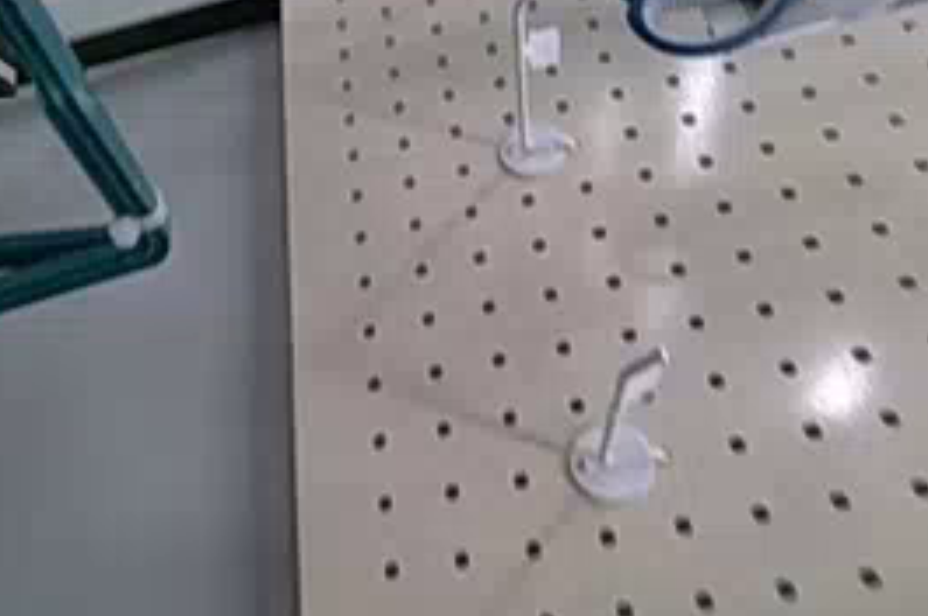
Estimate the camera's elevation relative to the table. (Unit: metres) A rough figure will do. 0.33
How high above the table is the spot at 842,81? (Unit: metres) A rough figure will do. 0.03
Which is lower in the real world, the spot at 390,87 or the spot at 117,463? spot at 117,463
